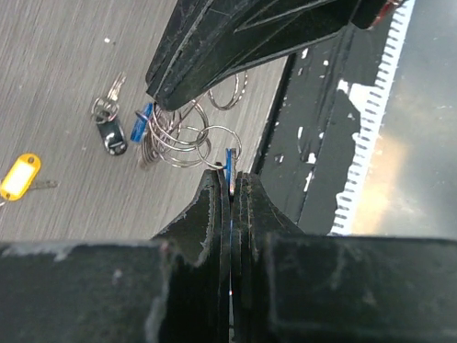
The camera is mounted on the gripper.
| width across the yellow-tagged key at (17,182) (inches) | 0.8 |
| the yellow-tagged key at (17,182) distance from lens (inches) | 13.6 |
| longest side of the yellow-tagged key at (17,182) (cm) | 5.1 |
